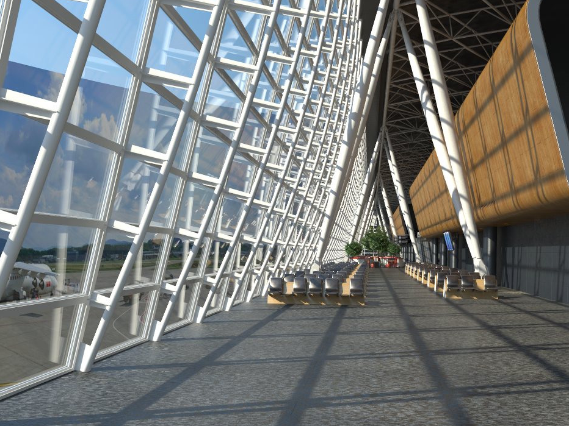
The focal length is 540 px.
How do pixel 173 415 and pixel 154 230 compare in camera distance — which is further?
pixel 154 230

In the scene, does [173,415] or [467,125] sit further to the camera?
[467,125]

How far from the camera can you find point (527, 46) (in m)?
14.1

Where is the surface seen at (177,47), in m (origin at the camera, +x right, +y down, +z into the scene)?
(-1.74, -2.68, 9.05)

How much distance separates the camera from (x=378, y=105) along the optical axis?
152 feet

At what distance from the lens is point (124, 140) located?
7843 millimetres

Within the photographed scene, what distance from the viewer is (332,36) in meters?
23.4

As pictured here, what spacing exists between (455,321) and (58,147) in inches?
414

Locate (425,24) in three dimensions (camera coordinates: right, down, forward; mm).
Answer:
(5876, -7824, 23430)

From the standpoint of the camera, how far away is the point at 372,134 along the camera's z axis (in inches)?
2286

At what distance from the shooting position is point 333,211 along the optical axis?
2518cm

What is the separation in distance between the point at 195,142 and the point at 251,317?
5573 millimetres

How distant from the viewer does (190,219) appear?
37.8ft

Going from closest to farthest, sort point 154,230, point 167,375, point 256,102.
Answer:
point 167,375 → point 154,230 → point 256,102

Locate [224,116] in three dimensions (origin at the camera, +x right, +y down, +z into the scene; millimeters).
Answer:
(-1328, -2122, 12143)

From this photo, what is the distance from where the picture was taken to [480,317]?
1436 cm

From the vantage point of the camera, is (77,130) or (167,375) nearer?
(77,130)

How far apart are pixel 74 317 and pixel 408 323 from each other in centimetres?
825

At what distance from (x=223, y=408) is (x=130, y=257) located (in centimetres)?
283

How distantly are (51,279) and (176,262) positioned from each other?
4.47 m

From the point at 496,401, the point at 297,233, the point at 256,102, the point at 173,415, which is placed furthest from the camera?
the point at 297,233

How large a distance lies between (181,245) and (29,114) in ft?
20.8

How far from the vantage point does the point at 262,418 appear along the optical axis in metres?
5.52
